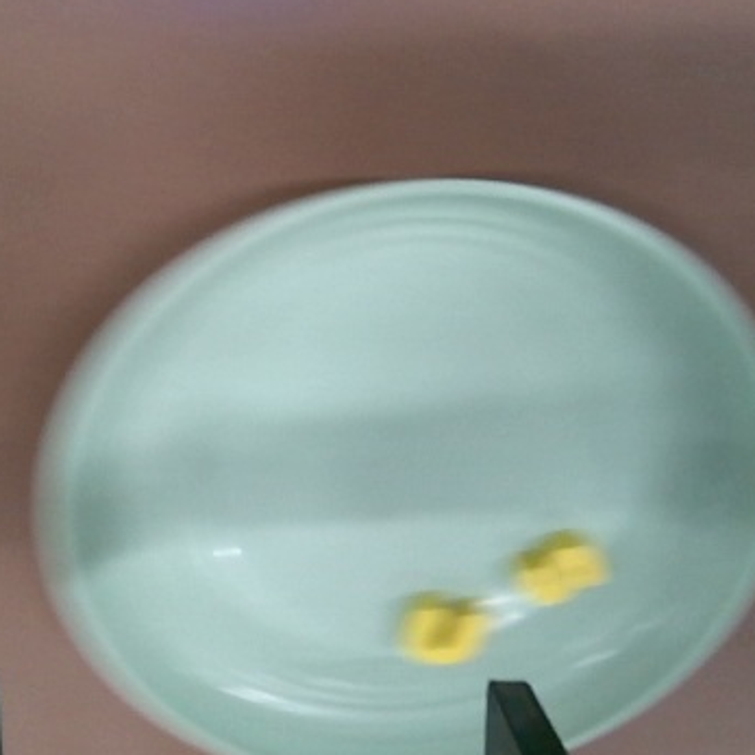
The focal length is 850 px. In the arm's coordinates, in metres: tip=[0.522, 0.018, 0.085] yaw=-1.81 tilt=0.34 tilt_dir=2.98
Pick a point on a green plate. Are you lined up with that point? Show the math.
Green plate: at (390, 384)
Going straight down, the gripper lands at: (254, 467)
Gap right in the picture: about 0.038 m
Gap up in the picture: about 0.025 m
Picture right, in the arm's axes = (cos(yaw), sin(yaw)) = (cos(-1.81), sin(-1.81)) = (-0.237, -0.972)
Picture up, in the arm's axes = (-sin(yaw), cos(yaw)) = (0.972, -0.237)
Move = gap right * picture right + gap up * picture up = 0.038 * (-0.237, -0.972) + 0.025 * (0.972, -0.237) = (0.015, -0.043) m
New position = tip + move = (0.522, 0.018) + (0.015, -0.043) = (0.537, -0.025) m
Length of the move = sqrt(0.015^2 + (-0.043)^2) = 0.046 m
Lined up (within 0.02 m)? 0.046 >= 0.02, so no
